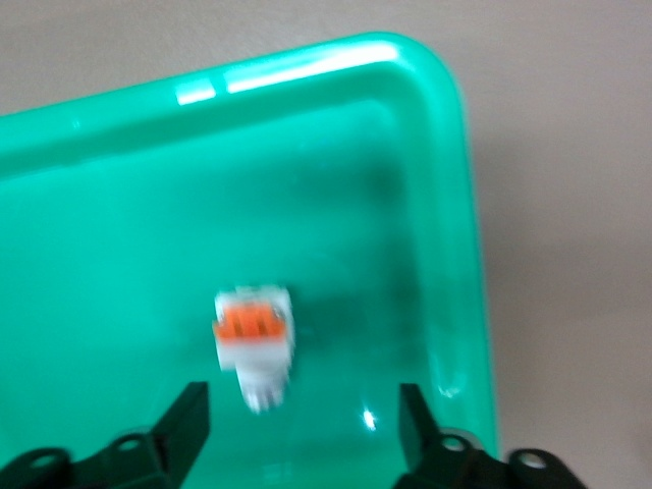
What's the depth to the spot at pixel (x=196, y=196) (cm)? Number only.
20.9
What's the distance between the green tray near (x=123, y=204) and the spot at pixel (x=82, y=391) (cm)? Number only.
13.1
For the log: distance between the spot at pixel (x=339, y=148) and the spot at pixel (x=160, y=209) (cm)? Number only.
10.1
